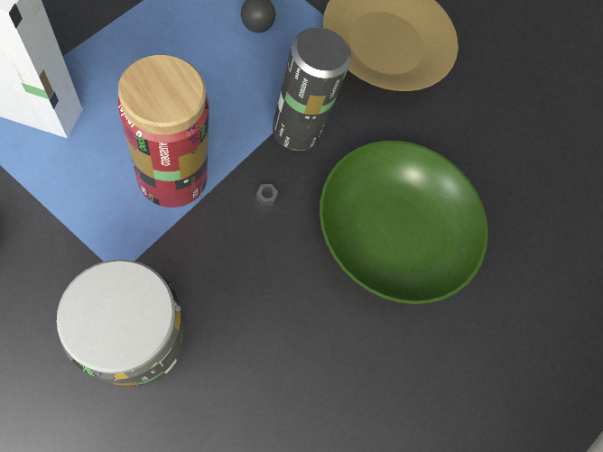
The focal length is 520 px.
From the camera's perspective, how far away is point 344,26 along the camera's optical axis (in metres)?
0.621

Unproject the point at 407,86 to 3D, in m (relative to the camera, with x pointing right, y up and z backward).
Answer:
(0.120, 0.159, -0.592)

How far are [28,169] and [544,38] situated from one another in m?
0.644

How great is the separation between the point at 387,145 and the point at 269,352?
243mm

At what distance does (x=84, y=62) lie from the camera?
549mm

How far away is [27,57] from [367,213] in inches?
13.42

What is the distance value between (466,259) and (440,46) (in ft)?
0.893

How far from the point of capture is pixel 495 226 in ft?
1.872

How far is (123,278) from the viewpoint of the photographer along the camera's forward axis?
0.362 m

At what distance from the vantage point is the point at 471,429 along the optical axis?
1.597 ft

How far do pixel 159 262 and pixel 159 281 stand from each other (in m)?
0.127

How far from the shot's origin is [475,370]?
0.508 metres

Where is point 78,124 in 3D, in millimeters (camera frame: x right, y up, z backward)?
(-228, 104, -522)

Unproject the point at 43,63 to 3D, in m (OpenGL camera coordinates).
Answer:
(-0.215, 0.135, -0.424)

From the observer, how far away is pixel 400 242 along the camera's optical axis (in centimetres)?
53.8

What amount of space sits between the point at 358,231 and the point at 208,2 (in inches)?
12.84

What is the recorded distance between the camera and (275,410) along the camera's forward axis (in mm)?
460

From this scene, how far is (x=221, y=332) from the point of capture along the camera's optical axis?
0.476 m
